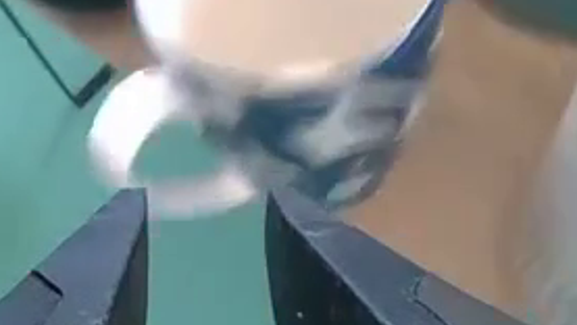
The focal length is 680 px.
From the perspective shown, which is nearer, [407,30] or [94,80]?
[407,30]

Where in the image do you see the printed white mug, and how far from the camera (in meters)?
(296, 11), 0.180 meters

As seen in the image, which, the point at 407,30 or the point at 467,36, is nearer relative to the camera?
the point at 407,30

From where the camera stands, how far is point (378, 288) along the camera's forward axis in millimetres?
77

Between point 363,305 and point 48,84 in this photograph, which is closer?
point 363,305

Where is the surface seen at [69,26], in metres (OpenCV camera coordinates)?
(-0.107, -0.067, 0.316)

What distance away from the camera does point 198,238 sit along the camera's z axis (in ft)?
1.36

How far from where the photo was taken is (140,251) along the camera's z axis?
0.277ft

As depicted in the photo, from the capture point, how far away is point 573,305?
19.6 centimetres

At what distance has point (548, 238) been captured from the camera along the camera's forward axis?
204 millimetres

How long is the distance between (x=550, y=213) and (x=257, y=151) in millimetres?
82

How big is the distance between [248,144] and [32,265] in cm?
28.7

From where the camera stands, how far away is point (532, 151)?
26.4cm

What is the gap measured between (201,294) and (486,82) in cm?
20.5

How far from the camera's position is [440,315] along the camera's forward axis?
7.2cm

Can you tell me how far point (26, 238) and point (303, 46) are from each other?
317mm

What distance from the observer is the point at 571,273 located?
19.2cm

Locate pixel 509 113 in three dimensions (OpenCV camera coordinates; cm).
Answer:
(8.0, -1.9, 27.2)
